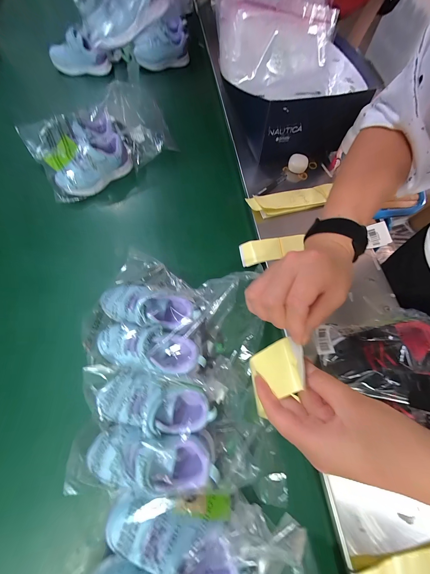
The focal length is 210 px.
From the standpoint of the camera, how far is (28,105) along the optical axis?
74.1 centimetres

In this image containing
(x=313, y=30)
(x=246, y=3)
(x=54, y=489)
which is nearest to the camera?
(x=54, y=489)

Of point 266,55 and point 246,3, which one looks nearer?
point 246,3

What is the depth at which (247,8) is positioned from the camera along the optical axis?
45.8cm

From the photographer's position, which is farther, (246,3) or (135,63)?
(135,63)

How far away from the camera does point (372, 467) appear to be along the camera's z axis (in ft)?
0.493

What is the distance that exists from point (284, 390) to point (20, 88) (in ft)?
3.758

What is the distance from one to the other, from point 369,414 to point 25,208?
2.401 feet

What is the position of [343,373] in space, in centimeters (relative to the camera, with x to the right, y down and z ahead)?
(19.8, 13.2, 32.6)

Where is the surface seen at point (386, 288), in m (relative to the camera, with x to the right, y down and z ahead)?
(0.347, 0.002, 0.429)

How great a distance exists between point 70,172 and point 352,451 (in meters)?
0.639

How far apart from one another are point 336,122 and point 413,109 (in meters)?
0.320

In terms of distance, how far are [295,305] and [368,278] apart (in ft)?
1.166

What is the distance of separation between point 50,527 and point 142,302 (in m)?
0.399

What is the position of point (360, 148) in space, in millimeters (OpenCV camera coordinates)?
(192, -183, 281)

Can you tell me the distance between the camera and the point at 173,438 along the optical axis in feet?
0.996

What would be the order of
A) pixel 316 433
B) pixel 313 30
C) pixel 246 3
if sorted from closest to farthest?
pixel 316 433 → pixel 246 3 → pixel 313 30

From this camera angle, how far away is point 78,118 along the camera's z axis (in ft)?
1.602

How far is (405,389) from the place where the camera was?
29.0 cm

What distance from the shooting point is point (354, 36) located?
58.7cm

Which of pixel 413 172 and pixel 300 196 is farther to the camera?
pixel 300 196

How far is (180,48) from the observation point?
63.7 centimetres

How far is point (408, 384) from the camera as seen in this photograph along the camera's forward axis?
29.2cm
